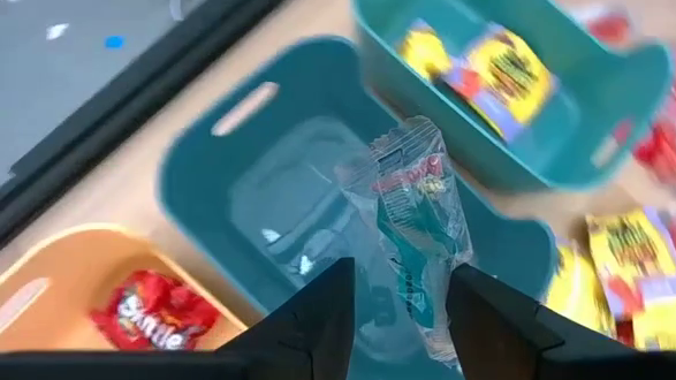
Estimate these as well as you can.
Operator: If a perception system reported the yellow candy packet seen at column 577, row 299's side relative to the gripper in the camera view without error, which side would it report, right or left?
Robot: right
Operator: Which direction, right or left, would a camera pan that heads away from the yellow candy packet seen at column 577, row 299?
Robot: left
